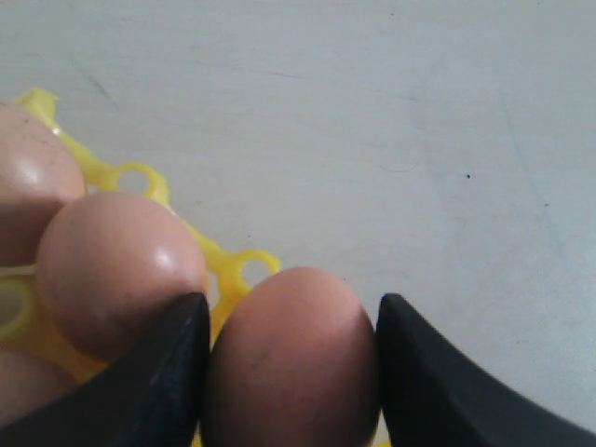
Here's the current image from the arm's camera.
* **viewer distance to the surface at <442, 387>:** 7.7 cm
* **the surface at <41, 144> depth estimate:** 12.4 cm
* **the surface at <281, 127> z distance from camera:** 21.4 cm
